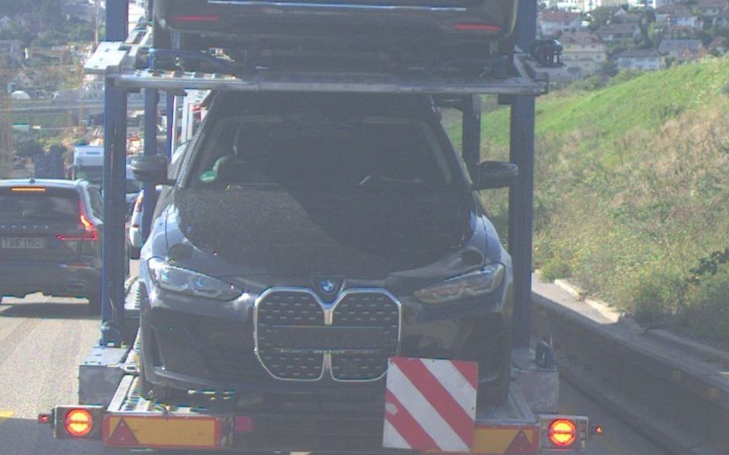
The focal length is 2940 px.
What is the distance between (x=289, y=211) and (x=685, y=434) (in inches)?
111

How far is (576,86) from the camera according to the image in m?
14.6

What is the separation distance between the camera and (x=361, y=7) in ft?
46.6

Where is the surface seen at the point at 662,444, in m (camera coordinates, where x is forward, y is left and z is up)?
(17.55, -1.77, -1.29)

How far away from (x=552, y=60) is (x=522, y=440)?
2803mm

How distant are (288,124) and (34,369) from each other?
29.4ft

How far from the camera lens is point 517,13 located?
46.5 ft

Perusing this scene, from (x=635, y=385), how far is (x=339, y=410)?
5.63 metres

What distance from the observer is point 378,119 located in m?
15.4

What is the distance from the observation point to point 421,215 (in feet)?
46.3

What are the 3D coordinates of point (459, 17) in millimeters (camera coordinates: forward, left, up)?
(14176, -460, 1009)

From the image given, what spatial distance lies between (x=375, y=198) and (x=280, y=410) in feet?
5.73

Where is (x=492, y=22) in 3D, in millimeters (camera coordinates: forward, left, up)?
(14196, -622, 982)

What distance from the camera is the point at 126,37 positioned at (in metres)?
14.1

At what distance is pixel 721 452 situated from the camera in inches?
621

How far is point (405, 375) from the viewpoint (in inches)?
518

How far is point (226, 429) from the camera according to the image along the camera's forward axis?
13717 mm
